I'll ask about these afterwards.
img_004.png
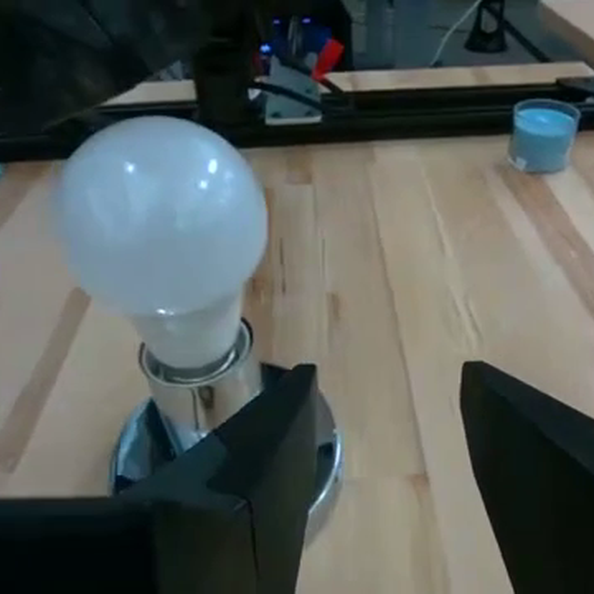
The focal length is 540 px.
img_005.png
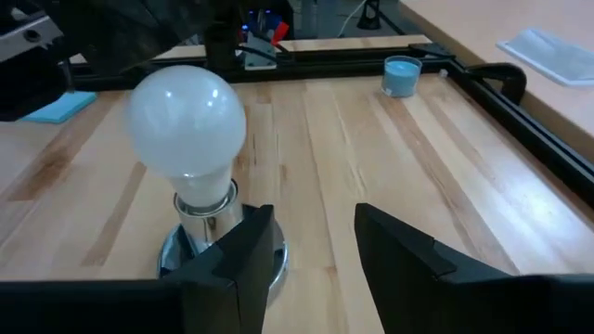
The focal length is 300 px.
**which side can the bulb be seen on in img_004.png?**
left

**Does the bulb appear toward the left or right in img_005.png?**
left

